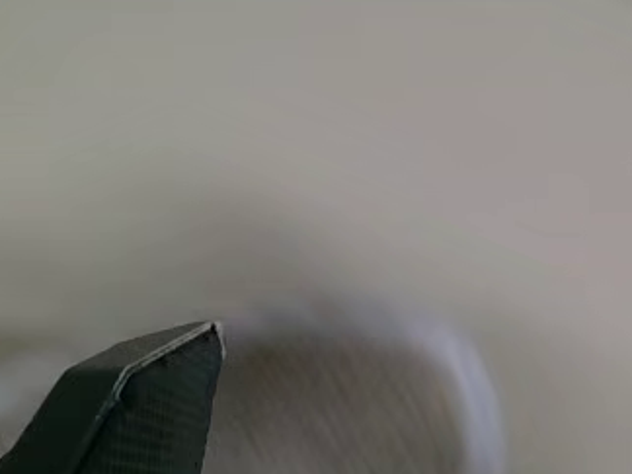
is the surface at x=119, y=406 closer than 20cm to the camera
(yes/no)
yes
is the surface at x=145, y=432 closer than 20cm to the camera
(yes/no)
yes
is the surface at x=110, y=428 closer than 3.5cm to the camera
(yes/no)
no
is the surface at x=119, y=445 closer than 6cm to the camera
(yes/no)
no
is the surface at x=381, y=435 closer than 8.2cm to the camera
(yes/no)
no
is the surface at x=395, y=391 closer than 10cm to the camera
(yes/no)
no
